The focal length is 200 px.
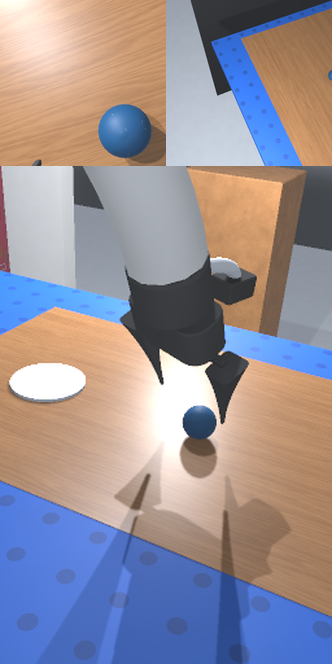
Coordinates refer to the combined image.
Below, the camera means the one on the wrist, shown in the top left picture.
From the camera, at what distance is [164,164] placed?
5.91 inches

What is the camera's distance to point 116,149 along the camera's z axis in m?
0.13

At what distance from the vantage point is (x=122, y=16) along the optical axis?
174 mm

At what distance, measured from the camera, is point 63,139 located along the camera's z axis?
17.5cm

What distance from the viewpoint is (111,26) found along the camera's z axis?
17.5cm

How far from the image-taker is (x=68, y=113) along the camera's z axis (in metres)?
0.18

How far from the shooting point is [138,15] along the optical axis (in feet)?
0.56

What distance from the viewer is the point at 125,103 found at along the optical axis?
16.5 centimetres
